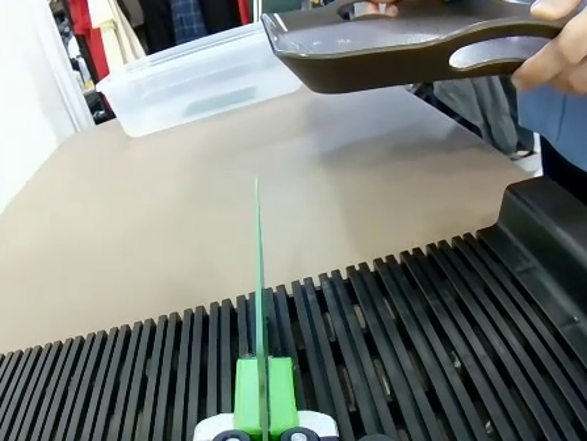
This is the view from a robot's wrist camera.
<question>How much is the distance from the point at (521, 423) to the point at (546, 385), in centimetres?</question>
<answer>2.4 centimetres.</answer>
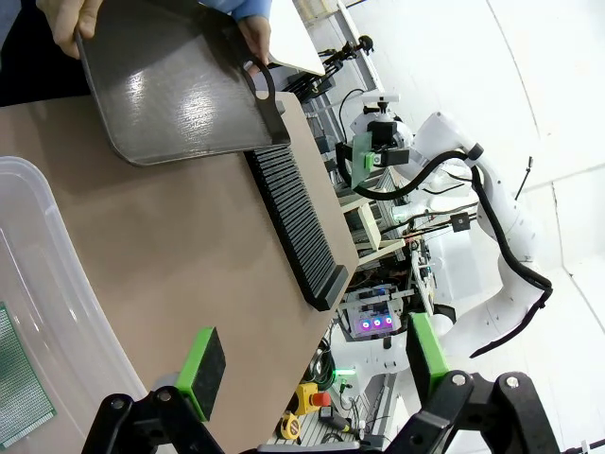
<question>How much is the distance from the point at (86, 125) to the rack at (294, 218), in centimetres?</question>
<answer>49.0 centimetres.</answer>
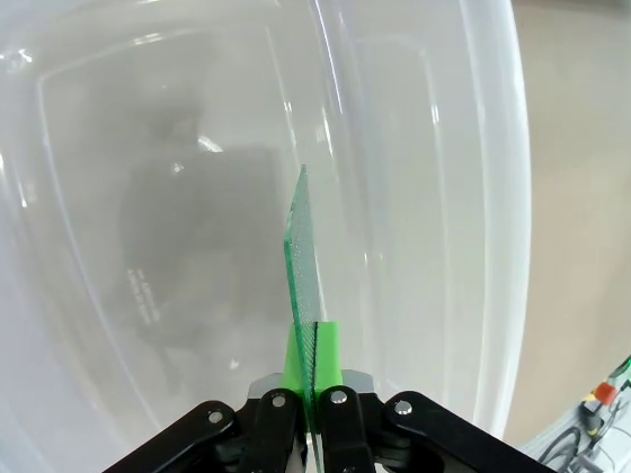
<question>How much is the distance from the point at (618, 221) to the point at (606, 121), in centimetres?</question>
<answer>10.8 centimetres.</answer>
